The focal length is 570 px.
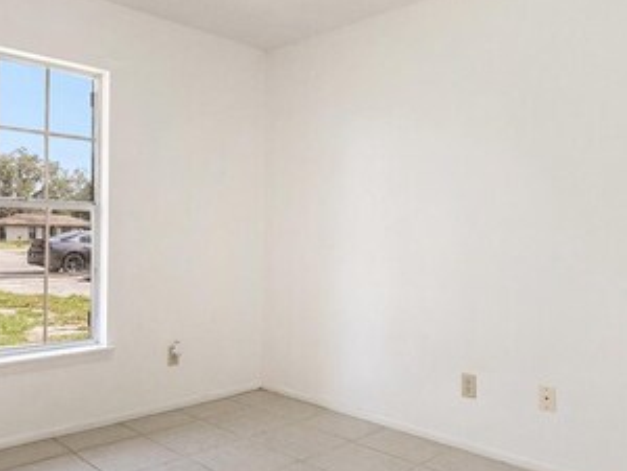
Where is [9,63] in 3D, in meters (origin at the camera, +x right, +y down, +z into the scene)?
(-1.66, -0.93, 2.94)

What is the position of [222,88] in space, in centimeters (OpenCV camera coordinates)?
(-65, -103, 397)

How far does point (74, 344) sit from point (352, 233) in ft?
6.03

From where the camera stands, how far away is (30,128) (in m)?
3.02

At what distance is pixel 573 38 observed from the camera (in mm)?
2864

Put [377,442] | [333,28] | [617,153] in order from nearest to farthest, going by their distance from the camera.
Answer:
[617,153] < [377,442] < [333,28]

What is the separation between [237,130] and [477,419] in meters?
2.40

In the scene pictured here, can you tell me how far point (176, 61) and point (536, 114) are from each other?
218 centimetres

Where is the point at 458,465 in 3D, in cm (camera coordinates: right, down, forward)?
(71, 115, 298)

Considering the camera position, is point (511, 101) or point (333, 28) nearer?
point (511, 101)

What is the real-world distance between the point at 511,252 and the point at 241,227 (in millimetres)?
1856

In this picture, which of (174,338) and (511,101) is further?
(174,338)

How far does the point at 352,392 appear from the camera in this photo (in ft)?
12.2

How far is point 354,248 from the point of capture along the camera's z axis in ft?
12.2

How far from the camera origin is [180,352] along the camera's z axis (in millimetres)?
3701

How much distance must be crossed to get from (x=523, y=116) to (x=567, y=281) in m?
0.84

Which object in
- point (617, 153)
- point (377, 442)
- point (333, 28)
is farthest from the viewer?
point (333, 28)

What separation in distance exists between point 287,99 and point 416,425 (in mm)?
2336

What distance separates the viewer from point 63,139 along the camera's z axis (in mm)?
3182

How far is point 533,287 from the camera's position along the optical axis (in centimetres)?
299

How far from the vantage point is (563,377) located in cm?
289

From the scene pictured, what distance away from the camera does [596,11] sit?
9.18ft

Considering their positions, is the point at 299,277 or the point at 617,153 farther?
the point at 299,277
